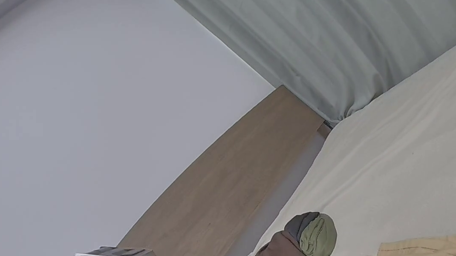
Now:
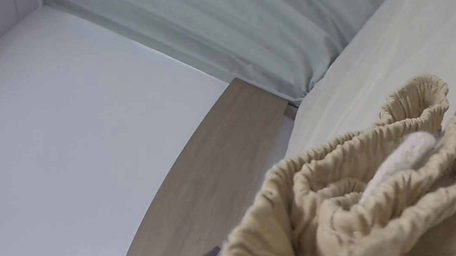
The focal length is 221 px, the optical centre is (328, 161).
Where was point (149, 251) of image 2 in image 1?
[162, 222]
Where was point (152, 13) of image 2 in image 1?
[222, 3]
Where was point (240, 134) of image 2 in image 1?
[272, 139]
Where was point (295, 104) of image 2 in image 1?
[330, 125]
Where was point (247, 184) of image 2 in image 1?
[266, 187]
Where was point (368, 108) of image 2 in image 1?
[393, 165]
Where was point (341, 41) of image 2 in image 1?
[388, 81]
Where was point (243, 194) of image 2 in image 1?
[260, 195]
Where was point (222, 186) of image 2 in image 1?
[243, 183]
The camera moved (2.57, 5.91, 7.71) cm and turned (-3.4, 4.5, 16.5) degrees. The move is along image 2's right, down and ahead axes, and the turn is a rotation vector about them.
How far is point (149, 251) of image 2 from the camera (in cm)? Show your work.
In image 1: (162, 222)
Lens distortion: too large to triangulate
Depth by eye ≈ 69.1 cm
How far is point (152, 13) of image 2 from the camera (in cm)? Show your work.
In image 1: (222, 3)
Lens distortion: too large to triangulate
Depth by eye ≈ 95.3 cm
